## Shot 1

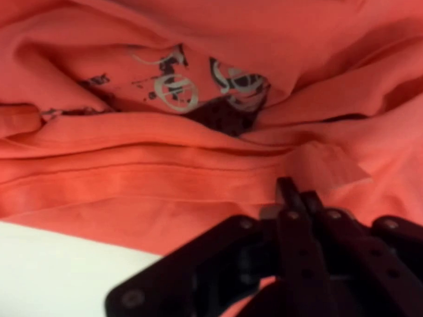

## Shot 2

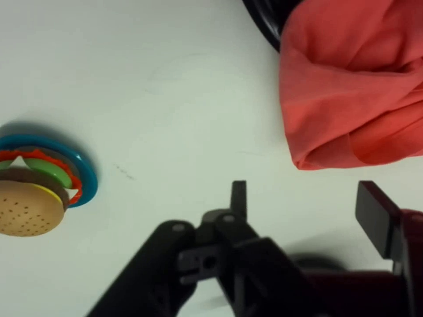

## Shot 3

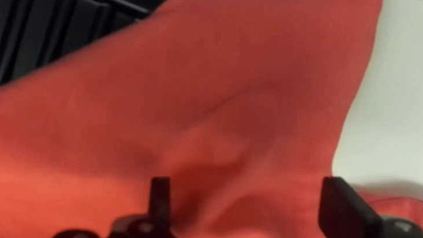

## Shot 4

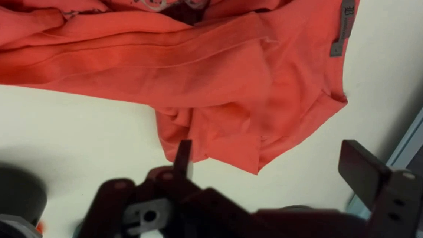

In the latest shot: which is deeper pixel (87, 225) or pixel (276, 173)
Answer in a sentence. Comparing pixel (87, 225) with pixel (276, 173), the object at greater depth is pixel (276, 173).
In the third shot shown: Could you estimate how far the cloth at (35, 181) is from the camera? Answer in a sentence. The distance from the camera to the cloth at (35, 181) is 15.3 cm.
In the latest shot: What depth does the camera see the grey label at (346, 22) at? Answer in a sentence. The grey label at (346, 22) sits 28.2 cm from the camera.
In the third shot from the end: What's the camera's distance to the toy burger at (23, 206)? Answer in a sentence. The camera sees the toy burger at (23, 206) at a depth of 29.0 cm.
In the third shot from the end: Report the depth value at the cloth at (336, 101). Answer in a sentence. The cloth at (336, 101) has a depth from the camera of 21.3 cm.
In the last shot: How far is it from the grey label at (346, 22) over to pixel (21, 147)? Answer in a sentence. Taking depth into account, the grey label at (346, 22) and pixel (21, 147) are 41.6 cm apart.
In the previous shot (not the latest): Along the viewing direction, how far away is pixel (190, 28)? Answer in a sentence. Pixel (190, 28) sits 15.3 cm from the camera.
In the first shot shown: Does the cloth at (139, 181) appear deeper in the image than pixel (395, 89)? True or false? True.
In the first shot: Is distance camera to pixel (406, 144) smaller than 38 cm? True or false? True.
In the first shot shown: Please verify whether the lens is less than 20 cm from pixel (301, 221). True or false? True.
